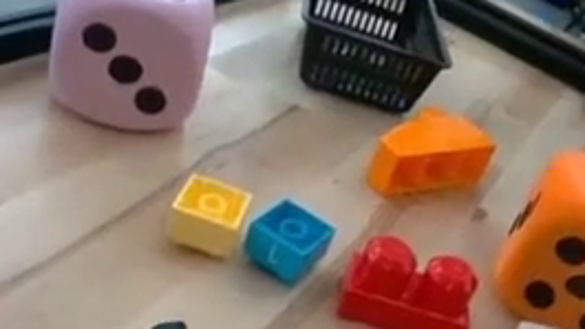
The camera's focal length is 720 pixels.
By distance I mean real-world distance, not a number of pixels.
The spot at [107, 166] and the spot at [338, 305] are 5.7 inches apart.
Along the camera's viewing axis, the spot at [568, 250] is 13.7 inches out.
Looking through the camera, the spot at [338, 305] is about 13.5 inches away.
